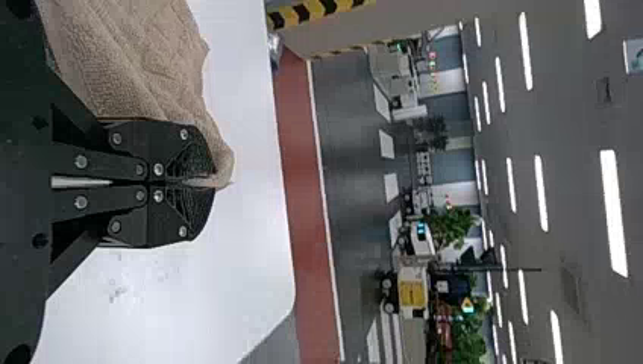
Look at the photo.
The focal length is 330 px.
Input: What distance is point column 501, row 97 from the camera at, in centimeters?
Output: 791.7 cm
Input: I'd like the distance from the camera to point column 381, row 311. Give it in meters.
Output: 5.054 m
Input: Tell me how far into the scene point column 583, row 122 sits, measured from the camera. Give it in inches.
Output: 149.5 in
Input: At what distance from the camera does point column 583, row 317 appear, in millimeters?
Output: 4409 mm
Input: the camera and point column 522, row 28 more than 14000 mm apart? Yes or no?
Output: no
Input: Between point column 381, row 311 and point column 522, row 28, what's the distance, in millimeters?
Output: 5364 mm
